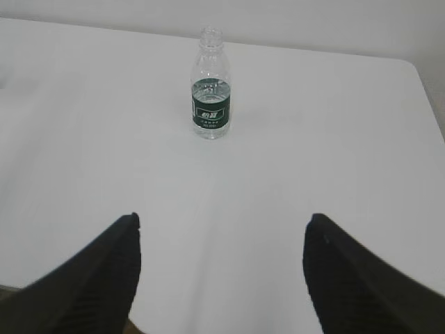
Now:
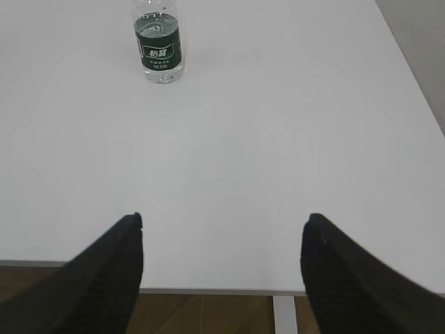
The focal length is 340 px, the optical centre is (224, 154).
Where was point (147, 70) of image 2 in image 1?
[196, 126]
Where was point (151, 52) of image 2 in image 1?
[204, 114]
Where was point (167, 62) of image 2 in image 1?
[216, 123]
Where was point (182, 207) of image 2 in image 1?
[216, 266]
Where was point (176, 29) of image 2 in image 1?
[228, 96]
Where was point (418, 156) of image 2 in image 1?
out of view
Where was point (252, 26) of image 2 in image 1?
[297, 89]
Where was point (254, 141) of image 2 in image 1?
[289, 208]
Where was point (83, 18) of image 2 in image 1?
[144, 67]
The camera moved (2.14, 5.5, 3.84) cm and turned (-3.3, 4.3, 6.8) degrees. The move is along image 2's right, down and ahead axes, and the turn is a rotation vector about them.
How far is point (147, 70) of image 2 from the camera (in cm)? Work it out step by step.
In image 1: (196, 126)
Lens distortion: small
Corrected for the turn = (196, 126) rotated by (3.3, -4.3, -6.8) degrees = (166, 111)
Disparity in y = 111 - 70 = 41 px
Pixels from centre = 111 - 154 = -43 px
Depth = (focal length * move down - pixels from centre * move ahead) / disparity = (340 * 5.5 - (-43) * 3.84) / 41 = (1870 - (-165.12)) / 41 = 2035.12 / 41 = 49.6 cm
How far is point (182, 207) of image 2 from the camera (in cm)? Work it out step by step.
In image 1: (216, 266)
Lens distortion: small
Corrected for the turn = (216, 266) rotated by (3.3, -4.3, -6.8) degrees = (203, 247)
Disparity in y = 247 - 207 = 40 px
Pixels from centre = 247 - 154 = 93 px
Depth = (focal length * move down - pixels from centre * move ahead) / disparity = (340 * 5.5 - 93 * 3.84) / 40 = (1870 - 357.12) / 40 = 1512.88 / 40 = 37.8 cm
